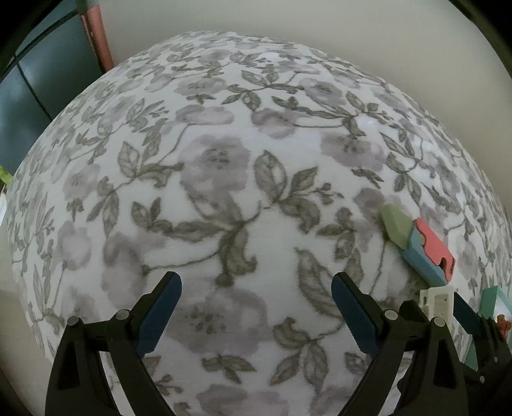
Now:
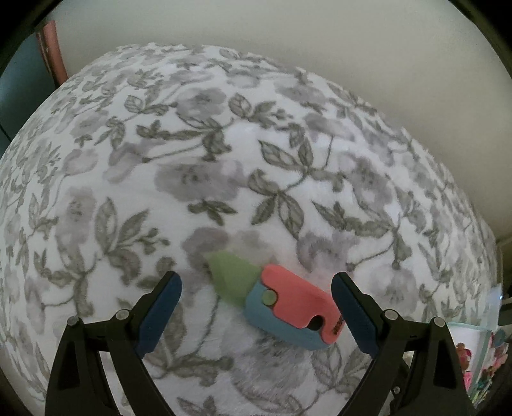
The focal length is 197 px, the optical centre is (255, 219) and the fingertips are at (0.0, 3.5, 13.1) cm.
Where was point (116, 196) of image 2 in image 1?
[277, 151]
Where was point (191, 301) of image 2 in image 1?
[366, 247]
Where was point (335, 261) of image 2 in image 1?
[438, 226]
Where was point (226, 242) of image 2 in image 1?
[384, 201]
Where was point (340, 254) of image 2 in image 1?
[440, 222]
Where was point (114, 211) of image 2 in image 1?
[279, 163]
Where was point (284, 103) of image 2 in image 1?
[383, 106]
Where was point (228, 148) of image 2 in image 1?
[363, 133]
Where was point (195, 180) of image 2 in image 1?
[354, 151]
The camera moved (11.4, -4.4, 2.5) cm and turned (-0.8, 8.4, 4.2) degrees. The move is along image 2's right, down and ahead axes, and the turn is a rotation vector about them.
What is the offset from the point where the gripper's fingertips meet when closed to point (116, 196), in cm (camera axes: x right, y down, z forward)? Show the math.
Same point in image 1: (277, 151)
Lens distortion: too large to triangulate
Depth ≈ 14.4 cm
Right of the camera ≈ -12.4 cm
Down from the camera ≈ -2.1 cm
Offset = (right, down, depth) − fingertips = (-12.4, -2.1, 14.4) − (0.0, 3.5, 13.1) = (-12.4, -5.6, 1.3) cm
Between the fingers? no
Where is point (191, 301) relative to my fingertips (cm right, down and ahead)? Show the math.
Same point in image 1: (366, 247)
Lens distortion: too large to triangulate
Depth ≈ 12.5 cm
Right of the camera ≈ -4.5 cm
Down from the camera ≈ 5.7 cm
Offset = (right, down, depth) − fingertips = (-4.5, 5.7, 12.5) − (0.0, 3.5, 13.1) = (-4.5, 2.2, -0.6) cm
Between the fingers? no
